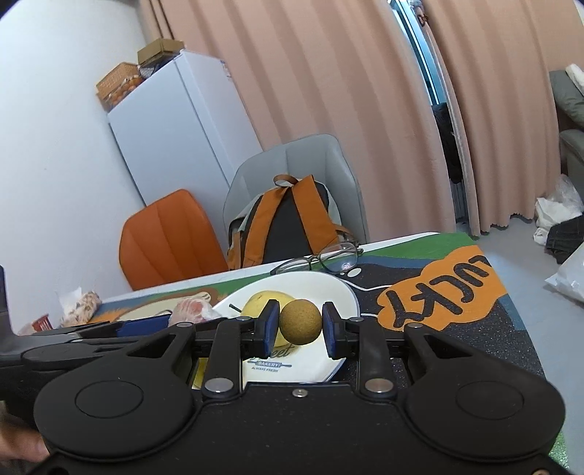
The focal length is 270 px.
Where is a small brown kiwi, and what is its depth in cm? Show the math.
Location: (301, 320)
Opposite edges: (300, 299), (300, 345)
Span in pixels = 345 - 299 = 46 px
Physical span ≈ 2.3 cm
Distance = focal length · physical span / span in pixels = 270 · 2.3 / 46 = 13.5 cm
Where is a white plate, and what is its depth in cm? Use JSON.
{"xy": [307, 363], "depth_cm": 24.7}
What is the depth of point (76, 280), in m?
0.789
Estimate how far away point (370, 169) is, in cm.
138.0
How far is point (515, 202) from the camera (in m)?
1.263
